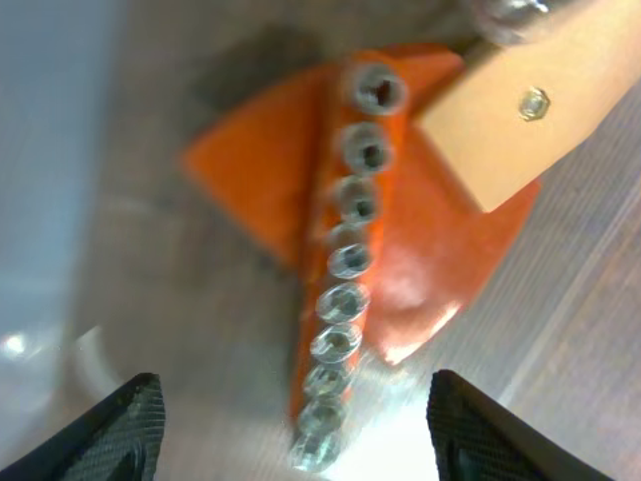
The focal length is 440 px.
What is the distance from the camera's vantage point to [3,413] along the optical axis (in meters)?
0.149

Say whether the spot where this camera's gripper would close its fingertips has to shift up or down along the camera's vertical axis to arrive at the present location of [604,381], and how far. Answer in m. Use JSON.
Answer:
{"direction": "down", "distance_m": 0.019}

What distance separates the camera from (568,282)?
5.88 inches

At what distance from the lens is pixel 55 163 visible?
0.396 ft

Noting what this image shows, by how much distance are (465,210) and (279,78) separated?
6.1 cm

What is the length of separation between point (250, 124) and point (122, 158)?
4.3cm

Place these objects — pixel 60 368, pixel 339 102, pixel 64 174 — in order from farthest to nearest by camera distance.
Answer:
1. pixel 60 368
2. pixel 64 174
3. pixel 339 102

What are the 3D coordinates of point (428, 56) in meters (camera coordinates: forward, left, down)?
(0.101, -0.025, -0.042)

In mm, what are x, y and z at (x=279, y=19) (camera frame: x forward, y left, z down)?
(113, 11, -58)

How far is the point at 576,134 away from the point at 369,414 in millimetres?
115

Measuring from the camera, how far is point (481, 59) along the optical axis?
0.336ft

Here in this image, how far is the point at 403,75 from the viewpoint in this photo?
0.100 meters

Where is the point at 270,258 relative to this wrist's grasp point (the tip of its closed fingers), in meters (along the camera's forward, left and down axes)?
(0.042, 0.010, -0.028)

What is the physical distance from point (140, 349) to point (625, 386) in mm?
179

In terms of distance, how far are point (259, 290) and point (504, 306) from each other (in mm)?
83

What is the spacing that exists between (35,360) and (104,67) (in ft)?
0.329

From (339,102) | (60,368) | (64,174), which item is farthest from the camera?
(60,368)

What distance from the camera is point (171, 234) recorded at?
0.430 feet

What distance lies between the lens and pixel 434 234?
11.6 centimetres

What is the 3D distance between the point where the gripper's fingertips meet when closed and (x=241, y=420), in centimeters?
7.5

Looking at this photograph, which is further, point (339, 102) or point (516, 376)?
point (516, 376)

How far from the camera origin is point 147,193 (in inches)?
4.96

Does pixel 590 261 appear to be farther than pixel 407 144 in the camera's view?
Yes

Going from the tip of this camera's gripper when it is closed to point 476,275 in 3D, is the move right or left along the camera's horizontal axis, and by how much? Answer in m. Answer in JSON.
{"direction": "right", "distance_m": 0.049}

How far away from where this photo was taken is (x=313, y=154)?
10.8 cm

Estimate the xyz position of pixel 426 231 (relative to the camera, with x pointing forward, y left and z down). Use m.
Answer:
(0.115, -0.028, -0.002)

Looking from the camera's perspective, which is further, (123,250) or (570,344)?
(570,344)
